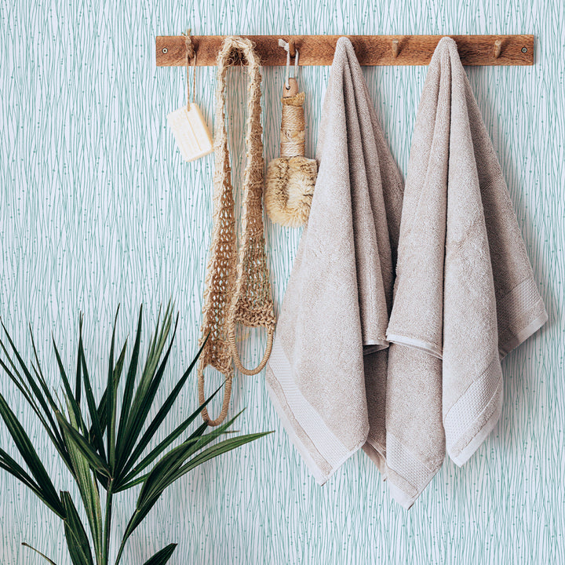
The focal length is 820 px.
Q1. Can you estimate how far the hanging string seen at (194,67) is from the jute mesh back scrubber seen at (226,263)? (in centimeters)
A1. 31.4 centimeters.

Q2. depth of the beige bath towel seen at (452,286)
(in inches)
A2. 47.2 inches.

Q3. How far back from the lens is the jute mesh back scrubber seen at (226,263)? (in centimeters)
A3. 128.7 centimeters.

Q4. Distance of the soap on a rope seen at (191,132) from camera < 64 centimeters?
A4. No.

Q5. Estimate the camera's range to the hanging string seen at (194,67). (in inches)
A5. 51.1 inches.

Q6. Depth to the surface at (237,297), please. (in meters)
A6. 1.258 meters.

